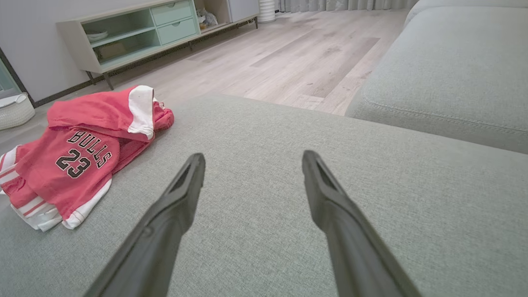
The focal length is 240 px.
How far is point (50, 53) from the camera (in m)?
1.747
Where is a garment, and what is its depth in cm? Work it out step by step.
Position in the image: (53, 174)
Opposite edges: (18, 213), (145, 86)
Apparent span = sqrt((145 - 18)**2 + (213 - 86)**2) = 180 px
Physical span ~ 24.5 cm
Distance = focal length * physical span / apparent span = 240 * 24.5 / 180 = 32.7 cm
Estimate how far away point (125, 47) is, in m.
2.072
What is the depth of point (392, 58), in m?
0.674
